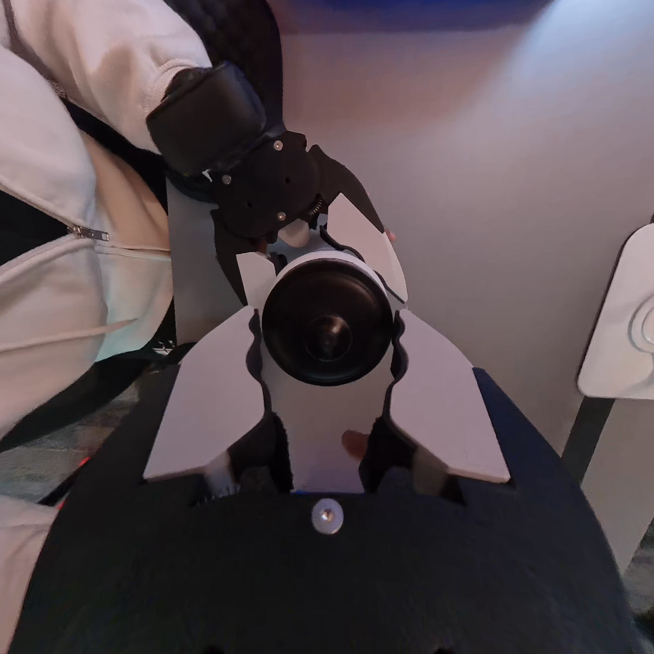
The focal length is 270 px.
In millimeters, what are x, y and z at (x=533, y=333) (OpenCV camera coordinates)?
(273, 9, 362)

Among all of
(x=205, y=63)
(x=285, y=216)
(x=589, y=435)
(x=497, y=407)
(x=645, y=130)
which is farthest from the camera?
(x=589, y=435)

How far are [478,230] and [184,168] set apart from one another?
32.2 cm

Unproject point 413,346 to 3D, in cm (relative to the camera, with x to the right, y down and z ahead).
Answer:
(3.1, 0.7, 9.9)

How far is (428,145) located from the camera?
0.299 metres

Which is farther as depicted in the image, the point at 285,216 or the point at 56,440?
the point at 56,440

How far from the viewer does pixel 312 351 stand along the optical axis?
0.131 meters

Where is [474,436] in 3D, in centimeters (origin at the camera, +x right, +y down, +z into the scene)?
(3.7, 2.8, 6.9)

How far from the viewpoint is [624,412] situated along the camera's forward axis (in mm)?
399

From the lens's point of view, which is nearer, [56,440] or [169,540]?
[169,540]

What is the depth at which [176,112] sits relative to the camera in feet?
0.336

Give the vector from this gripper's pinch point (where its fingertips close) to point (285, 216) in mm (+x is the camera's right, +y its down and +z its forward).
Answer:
(-27, -68, 44)

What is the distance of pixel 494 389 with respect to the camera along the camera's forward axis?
83 mm

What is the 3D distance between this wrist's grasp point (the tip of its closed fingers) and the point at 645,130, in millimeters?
435

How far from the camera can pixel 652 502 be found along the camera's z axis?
1.462 ft

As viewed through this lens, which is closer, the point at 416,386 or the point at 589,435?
the point at 416,386

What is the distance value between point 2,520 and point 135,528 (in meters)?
0.247

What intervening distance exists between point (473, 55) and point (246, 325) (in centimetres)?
36.9

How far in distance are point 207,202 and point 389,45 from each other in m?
0.245

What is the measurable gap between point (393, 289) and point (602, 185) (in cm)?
31.7

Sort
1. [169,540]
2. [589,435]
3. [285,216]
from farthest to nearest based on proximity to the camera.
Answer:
1. [589,435]
2. [285,216]
3. [169,540]

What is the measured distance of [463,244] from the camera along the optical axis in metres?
0.329

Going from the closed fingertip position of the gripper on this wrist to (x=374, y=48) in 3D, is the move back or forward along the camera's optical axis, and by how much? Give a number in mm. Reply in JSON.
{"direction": "forward", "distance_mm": 129}

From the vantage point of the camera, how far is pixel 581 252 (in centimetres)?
33.5

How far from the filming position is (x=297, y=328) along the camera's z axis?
0.133m

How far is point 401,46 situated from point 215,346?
0.356m

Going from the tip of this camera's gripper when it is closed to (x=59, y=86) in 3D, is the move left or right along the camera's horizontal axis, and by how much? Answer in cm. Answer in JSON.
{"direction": "left", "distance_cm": 24.3}
